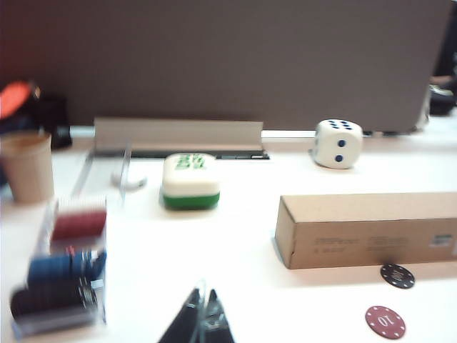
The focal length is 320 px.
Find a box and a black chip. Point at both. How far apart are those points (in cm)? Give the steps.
Box: pixel (341, 230), depth ≈ 37.7 cm
Black chip: pixel (397, 275), depth ≈ 39.1 cm
Gap across the image ≈ 9.1 cm
Depth gap = 39.1 − 37.7 = 1.4 cm
Distance = √(gap across the image² + depth gap²) = √(9.1² + 1.4²) = 9.2 cm
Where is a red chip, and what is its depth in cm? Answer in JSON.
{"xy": [384, 321], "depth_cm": 32.9}
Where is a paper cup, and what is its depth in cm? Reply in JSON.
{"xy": [24, 149], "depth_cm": 48.1}
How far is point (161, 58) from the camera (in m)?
0.681
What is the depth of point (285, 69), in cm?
72.6
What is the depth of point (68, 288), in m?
0.295
